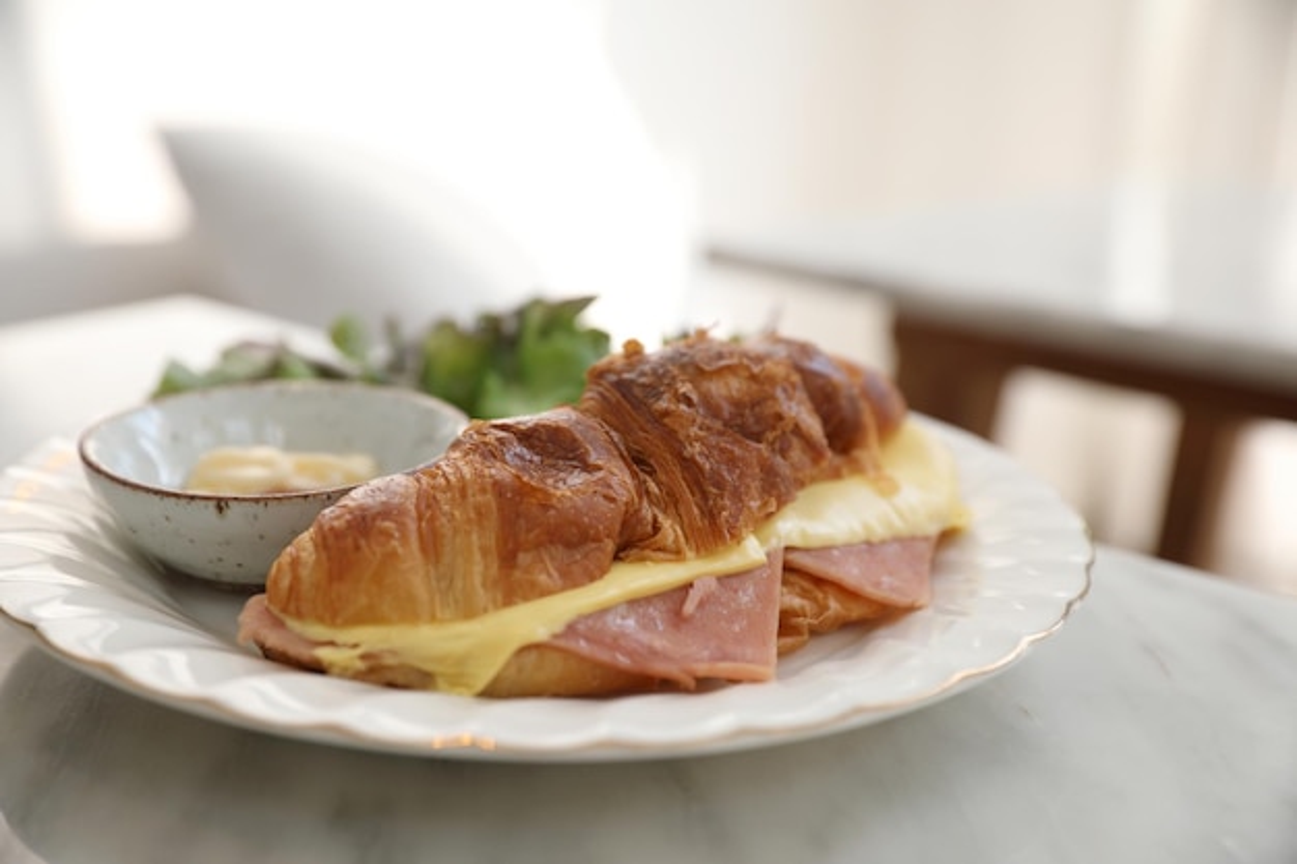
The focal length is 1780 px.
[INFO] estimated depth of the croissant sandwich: 37 cm.
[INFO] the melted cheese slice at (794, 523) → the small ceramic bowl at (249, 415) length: 16 cm.
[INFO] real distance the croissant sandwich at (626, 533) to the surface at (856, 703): 6 cm.
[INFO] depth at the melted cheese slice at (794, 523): 40 cm.
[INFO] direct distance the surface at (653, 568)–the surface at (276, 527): 9 cm.
